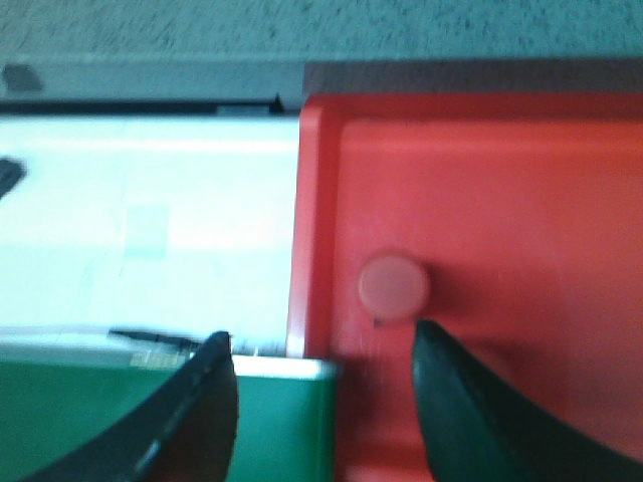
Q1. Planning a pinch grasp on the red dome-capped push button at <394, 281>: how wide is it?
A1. about 3.4 cm

